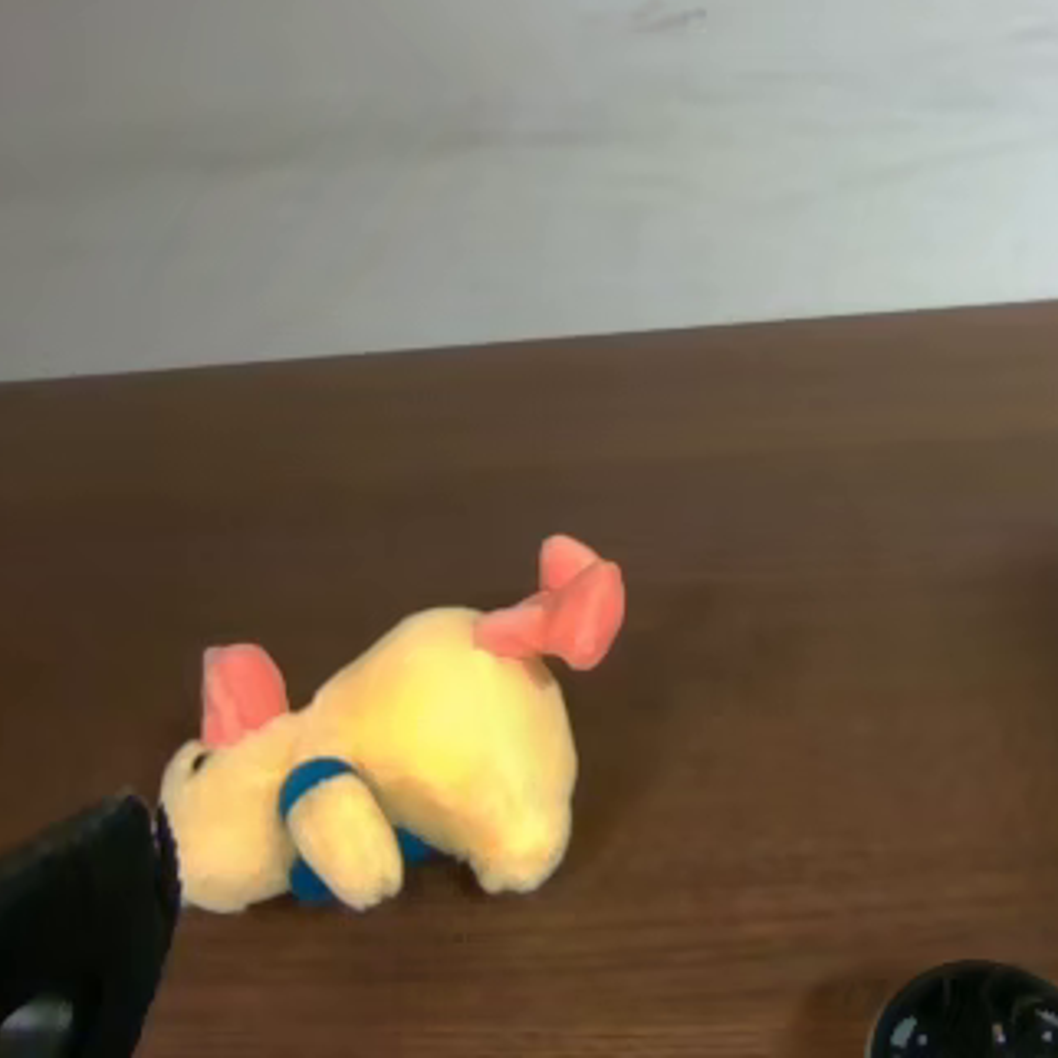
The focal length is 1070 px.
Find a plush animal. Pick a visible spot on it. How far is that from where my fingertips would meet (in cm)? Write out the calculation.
Where the fingertips would meet: at (674, 846), depth ≈ 9.5 cm
Plush animal: at (422, 763), depth ≈ 28.3 cm
Forward = object depth − fingertip depth = 28.3 − 9.5 = 18.8 cm
Right of the fingertips ≈ -6.9 cm
Down from the fingertips ≈ 4.4 cm
Total distance = √(forward² + right² + down²) = √(18.8² + (-6.9)² + 4.4²) = 20.5 cm
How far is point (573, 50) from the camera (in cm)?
55.0
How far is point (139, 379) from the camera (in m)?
0.644
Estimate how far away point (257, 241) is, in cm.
60.7
